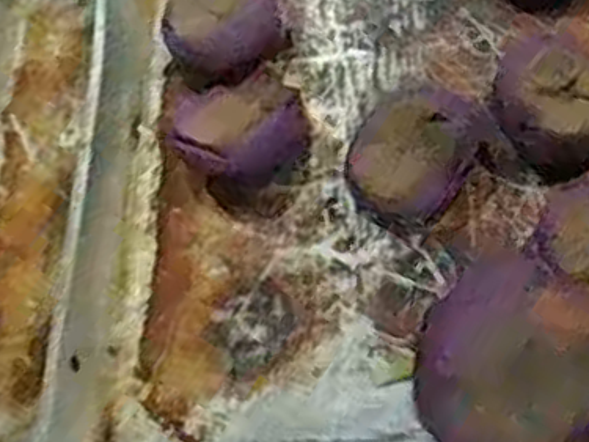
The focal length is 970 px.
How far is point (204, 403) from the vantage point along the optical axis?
59.8 cm

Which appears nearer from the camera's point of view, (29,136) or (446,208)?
(446,208)

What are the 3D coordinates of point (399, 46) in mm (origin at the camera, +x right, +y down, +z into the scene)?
(72, -120, 666)

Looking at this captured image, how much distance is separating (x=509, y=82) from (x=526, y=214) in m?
0.08

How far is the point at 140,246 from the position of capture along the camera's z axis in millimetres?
656

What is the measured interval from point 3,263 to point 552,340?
1.440 ft

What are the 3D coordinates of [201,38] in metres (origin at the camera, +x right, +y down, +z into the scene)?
(-0.061, -0.123, 0.673)

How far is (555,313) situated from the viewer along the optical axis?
1.083 ft

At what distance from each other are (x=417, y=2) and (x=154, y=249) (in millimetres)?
241

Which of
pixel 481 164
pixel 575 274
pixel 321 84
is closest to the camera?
pixel 575 274

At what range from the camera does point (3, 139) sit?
2.362 feet

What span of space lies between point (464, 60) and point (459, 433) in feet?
1.14

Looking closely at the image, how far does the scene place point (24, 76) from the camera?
73.9 cm

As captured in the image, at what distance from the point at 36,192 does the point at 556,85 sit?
1.151 ft

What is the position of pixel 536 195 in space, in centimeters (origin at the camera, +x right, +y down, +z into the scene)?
(14.7, -1.4, 58.4)

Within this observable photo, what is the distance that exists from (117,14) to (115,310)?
8.08 inches

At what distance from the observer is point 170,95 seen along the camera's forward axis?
70.1 centimetres

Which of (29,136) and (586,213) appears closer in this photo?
(586,213)

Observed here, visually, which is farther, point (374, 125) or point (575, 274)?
point (374, 125)

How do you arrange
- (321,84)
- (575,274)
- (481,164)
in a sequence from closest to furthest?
(575,274)
(481,164)
(321,84)

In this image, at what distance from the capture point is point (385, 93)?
65.3 centimetres

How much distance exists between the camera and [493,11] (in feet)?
2.13

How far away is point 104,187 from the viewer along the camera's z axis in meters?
0.66
